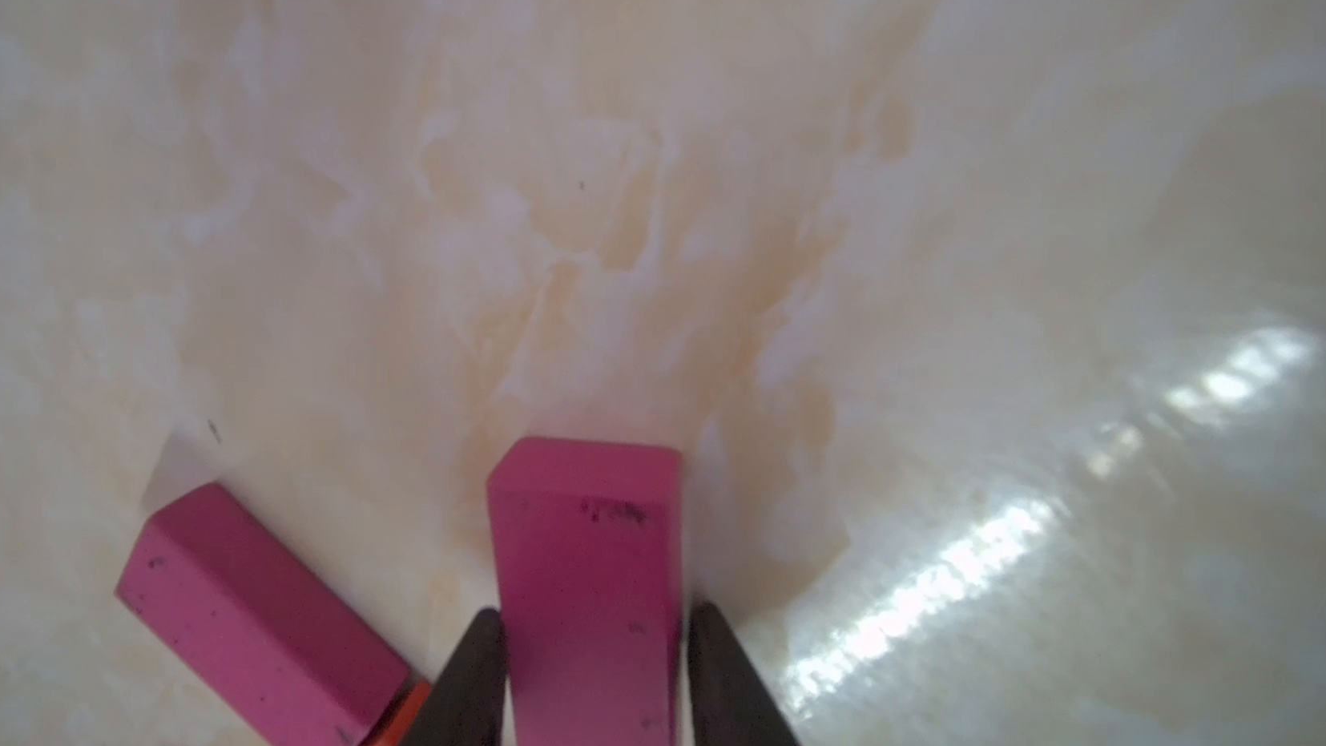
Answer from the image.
Q: The magenta block at (217, 589) width (millimeters)? Roughly is fine. Answer in JSON.
A: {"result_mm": 31}
Q: What's the overall length of the magenta block at (217, 589) (millimeters)? Roughly is fine. Answer in JSON.
A: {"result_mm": 60}
